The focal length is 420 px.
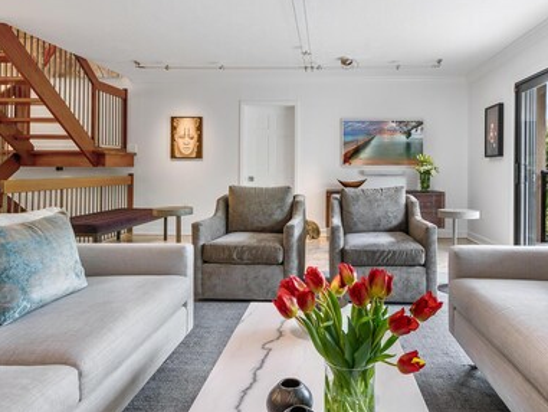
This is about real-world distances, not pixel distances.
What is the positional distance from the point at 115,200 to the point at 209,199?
1.34 meters

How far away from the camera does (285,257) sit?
3.27 meters

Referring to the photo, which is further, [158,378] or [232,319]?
[232,319]

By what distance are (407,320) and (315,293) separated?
26 cm

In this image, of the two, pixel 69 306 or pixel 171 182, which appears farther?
pixel 171 182

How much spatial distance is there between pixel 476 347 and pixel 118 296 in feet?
5.35

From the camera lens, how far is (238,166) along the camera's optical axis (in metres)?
6.49

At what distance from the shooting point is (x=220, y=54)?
5.14m

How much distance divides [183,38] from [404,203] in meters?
2.92

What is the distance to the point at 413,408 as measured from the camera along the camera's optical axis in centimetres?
118

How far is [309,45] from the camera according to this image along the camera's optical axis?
462 cm

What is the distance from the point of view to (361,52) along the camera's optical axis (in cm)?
482

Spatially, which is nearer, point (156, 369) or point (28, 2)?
point (156, 369)

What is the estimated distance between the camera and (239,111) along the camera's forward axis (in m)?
6.41

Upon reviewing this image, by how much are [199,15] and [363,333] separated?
3567mm

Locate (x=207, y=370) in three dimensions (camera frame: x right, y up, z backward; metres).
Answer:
(-0.32, -0.83, -2.28)

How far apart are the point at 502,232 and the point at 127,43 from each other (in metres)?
4.88

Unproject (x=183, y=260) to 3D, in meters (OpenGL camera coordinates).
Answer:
(-0.49, -0.29, -2.44)

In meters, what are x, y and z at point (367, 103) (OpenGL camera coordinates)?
(1.41, 1.55, -6.16)

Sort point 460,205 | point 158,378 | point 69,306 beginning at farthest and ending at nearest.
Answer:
1. point 460,205
2. point 158,378
3. point 69,306

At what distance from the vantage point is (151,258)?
243 centimetres

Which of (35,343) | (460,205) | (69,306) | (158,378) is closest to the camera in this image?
(35,343)

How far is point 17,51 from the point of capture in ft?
14.5
